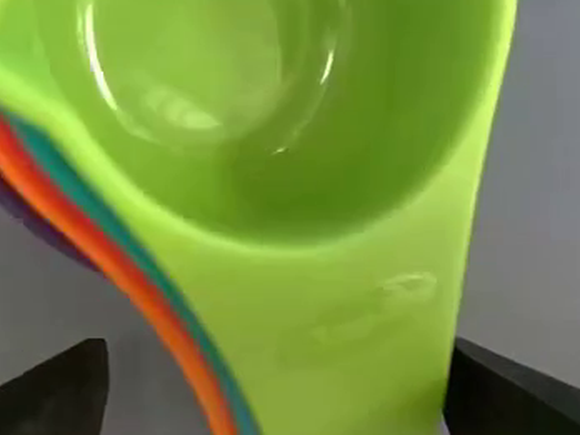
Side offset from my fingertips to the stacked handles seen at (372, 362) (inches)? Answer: I'd say 0.4 inches to the right.
